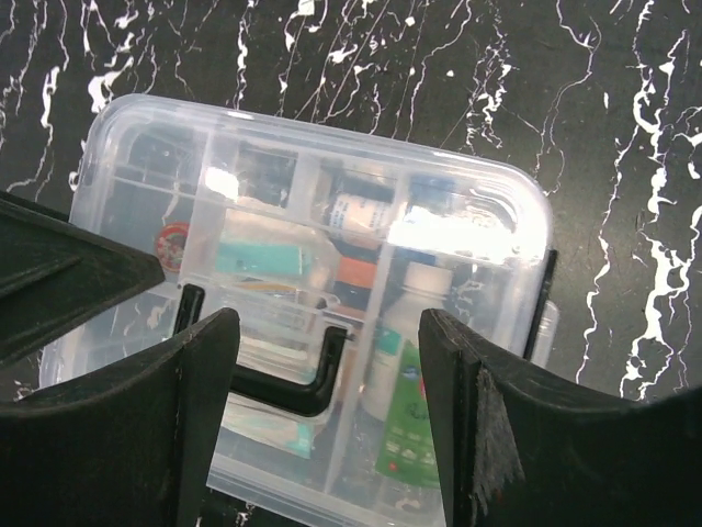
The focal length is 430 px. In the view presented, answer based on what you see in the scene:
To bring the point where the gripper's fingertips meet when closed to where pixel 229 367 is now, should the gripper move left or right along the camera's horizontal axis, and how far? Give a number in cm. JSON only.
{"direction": "left", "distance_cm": 3.0}

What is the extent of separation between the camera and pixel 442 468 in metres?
0.118

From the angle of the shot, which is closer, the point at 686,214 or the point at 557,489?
the point at 557,489

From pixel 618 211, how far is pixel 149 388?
0.963ft

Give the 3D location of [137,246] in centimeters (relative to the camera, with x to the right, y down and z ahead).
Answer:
(-10.3, -1.0, 20.6)

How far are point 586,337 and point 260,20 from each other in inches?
12.93

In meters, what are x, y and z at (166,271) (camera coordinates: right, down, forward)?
(-0.088, 0.002, 0.203)

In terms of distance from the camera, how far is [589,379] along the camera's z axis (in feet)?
0.921

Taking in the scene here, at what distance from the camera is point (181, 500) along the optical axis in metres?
0.095

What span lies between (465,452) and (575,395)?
3.4 cm

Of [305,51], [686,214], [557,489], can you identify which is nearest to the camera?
[557,489]

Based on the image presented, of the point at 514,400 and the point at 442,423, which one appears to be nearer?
the point at 514,400

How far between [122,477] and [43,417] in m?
0.024

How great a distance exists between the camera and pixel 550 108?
0.936ft

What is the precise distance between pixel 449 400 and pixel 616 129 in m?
0.254

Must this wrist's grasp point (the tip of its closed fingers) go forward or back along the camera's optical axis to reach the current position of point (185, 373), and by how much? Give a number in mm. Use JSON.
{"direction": "back", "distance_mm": 52}

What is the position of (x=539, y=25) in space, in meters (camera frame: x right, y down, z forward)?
(0.126, -0.162, 0.286)

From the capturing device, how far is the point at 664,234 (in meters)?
0.271

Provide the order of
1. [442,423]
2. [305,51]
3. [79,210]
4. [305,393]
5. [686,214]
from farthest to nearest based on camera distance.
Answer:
1. [305,51]
2. [686,214]
3. [79,210]
4. [305,393]
5. [442,423]

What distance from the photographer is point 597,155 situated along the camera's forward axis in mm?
279

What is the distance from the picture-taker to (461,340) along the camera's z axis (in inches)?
4.29

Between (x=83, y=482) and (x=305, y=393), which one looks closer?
(x=83, y=482)

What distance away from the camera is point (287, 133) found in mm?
189

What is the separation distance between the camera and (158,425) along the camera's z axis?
83mm

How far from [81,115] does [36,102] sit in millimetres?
49

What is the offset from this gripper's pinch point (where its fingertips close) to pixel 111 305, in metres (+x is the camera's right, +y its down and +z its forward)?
(-0.091, -0.001, 0.027)

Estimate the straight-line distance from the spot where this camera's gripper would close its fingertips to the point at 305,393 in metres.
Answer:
0.048
